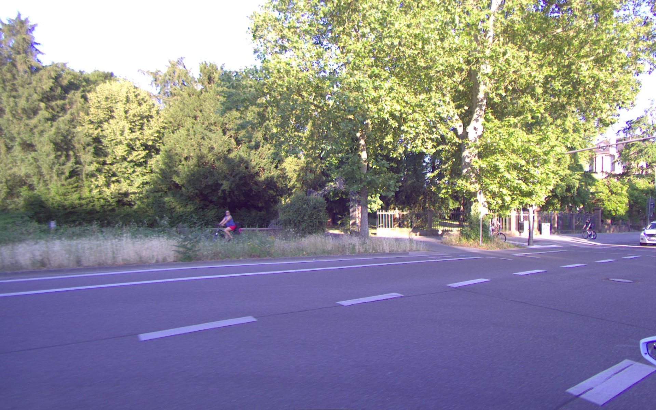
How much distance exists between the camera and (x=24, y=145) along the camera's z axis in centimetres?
2453

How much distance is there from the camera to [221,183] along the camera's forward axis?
88.3ft

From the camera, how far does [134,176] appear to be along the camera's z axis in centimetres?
2848

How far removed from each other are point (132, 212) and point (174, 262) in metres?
20.1

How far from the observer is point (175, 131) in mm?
28497

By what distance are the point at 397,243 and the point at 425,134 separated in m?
4.69

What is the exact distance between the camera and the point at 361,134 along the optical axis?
15764 mm

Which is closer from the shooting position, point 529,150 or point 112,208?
point 529,150

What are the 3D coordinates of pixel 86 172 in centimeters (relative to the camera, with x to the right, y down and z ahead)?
(-1946, -270, 2681)

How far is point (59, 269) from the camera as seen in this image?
27.9ft

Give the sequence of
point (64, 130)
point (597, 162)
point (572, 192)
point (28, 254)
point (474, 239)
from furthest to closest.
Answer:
point (597, 162), point (572, 192), point (64, 130), point (474, 239), point (28, 254)

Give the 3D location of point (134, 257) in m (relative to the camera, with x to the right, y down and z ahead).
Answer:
(-5.62, 1.37, 9.65)

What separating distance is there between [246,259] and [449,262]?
6.59 metres

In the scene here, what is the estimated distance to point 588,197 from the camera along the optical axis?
136ft

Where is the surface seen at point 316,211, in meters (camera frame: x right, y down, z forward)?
(-1.02, 0.27, 24.10)

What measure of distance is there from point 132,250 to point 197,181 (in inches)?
745

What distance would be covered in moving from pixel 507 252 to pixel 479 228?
15.7 ft

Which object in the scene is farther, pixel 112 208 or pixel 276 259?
pixel 112 208

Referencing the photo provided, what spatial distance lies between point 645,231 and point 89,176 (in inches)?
1543

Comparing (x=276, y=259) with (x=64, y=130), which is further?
(x=64, y=130)

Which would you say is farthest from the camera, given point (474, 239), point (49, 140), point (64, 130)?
point (64, 130)

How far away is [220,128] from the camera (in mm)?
29530

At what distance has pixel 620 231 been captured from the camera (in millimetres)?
34858
